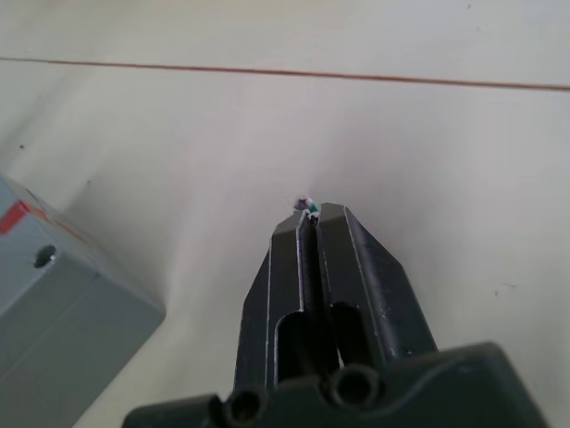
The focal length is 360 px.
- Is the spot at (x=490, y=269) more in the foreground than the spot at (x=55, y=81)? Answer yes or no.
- yes
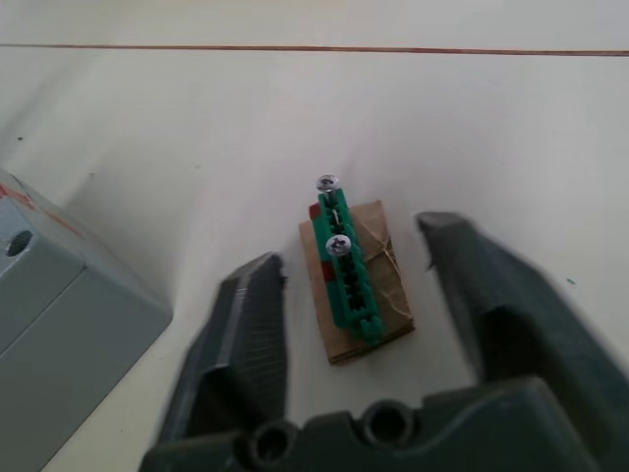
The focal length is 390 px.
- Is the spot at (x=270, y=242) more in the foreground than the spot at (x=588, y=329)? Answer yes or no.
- no
